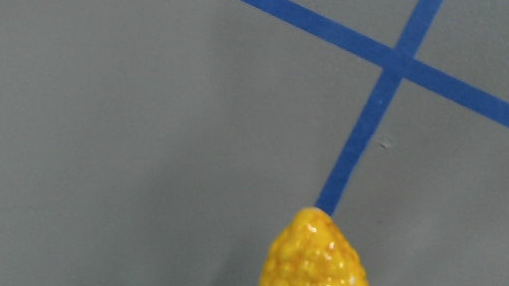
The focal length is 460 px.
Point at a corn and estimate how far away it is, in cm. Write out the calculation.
Pixel: (313, 285)
Edges: (263, 268), (362, 268)
Apparent span = 362 - 263 = 99 px
Real span ≈ 3.3 cm
Distance from the camera = focal length × real span / apparent span = 460 × 3.3 / 99 = 15.3 cm
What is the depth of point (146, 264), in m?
0.249
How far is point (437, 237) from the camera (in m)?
0.223
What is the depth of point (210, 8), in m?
0.231
